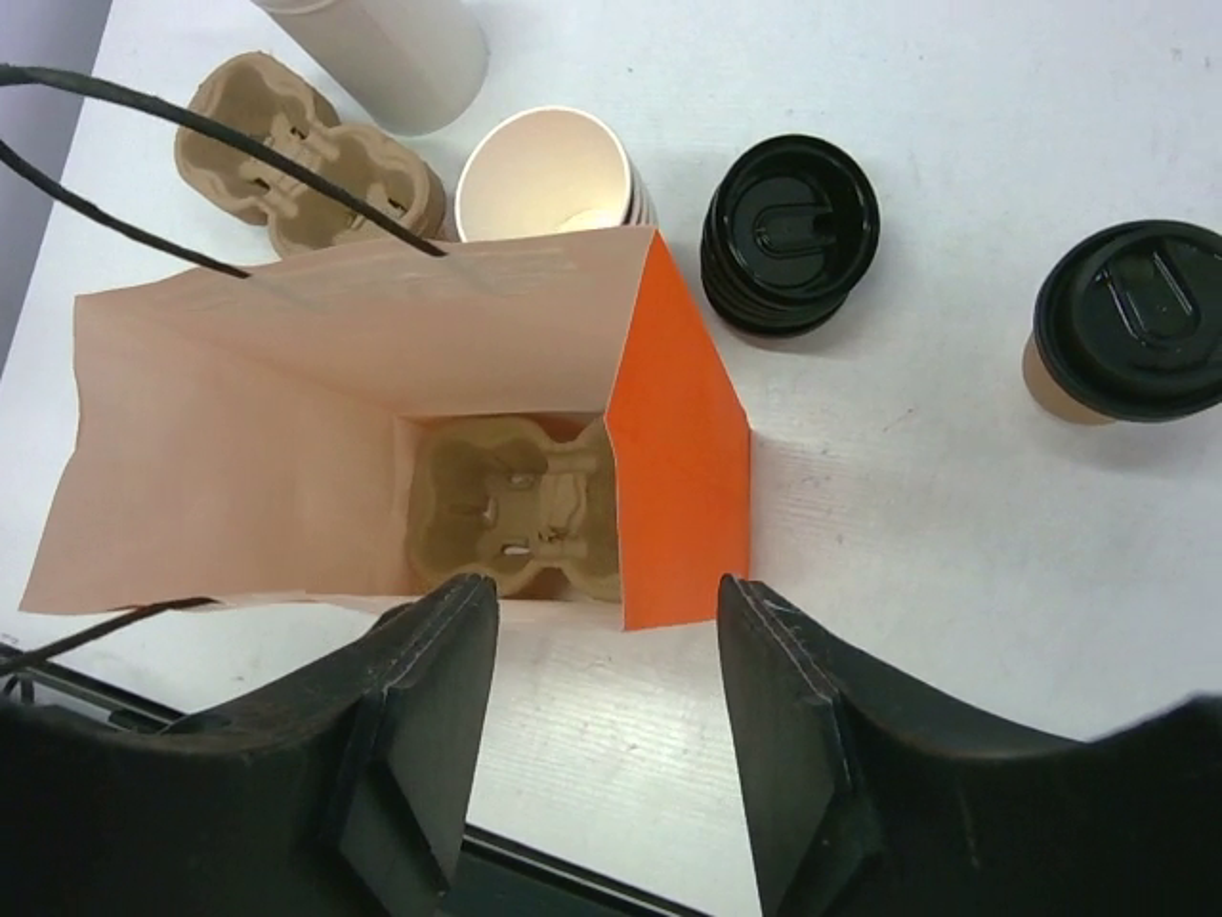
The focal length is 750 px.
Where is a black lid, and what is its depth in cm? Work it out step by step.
Position in the image: (791, 224)
Opposite edges: (730, 322), (843, 152)
Apparent size = √((843 − 730)² + (322 − 152)²) = 204 px
Real size ≈ 10.5 cm
Depth = focal length × real size / apparent size = 750 × 10.5 / 204 = 38.6 cm
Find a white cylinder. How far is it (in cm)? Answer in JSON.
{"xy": [409, 58], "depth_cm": 48.5}
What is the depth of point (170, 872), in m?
0.05
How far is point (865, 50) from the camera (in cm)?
46.9
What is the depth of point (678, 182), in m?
0.49
